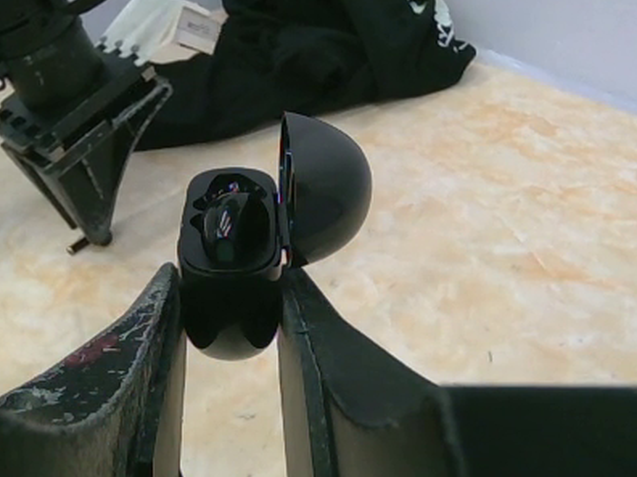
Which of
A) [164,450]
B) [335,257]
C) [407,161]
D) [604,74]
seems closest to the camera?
[164,450]

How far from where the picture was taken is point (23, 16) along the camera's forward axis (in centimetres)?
32.1

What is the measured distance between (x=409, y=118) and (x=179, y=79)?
0.234 meters

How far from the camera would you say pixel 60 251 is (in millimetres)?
439

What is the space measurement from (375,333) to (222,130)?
25.0 centimetres

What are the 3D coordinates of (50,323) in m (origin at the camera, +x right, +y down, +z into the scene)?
(-0.169, 0.054, 0.386)

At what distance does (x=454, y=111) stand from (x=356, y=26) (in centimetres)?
12.3

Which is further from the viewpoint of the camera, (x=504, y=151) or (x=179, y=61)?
(x=179, y=61)

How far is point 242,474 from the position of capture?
316mm

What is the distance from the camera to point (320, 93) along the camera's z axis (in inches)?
22.40

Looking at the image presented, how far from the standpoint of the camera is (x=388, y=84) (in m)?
0.595

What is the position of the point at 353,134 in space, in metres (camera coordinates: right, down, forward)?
(0.030, -0.095, 0.569)

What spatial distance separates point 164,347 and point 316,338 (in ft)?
0.080

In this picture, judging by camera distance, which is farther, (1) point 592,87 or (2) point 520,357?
(1) point 592,87

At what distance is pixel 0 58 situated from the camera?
33.5cm

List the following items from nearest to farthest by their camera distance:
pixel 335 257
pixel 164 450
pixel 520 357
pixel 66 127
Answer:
1. pixel 164 450
2. pixel 66 127
3. pixel 520 357
4. pixel 335 257

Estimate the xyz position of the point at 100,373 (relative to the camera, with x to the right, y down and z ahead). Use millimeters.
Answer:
(-30, 18, 85)

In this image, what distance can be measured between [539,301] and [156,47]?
0.290 m

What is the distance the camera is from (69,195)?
15.41 inches

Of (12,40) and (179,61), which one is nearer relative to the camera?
(12,40)

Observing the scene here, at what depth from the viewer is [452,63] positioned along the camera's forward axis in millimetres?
632

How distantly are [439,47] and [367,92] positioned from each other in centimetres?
9.6

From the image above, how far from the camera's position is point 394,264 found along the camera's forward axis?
43.7 cm
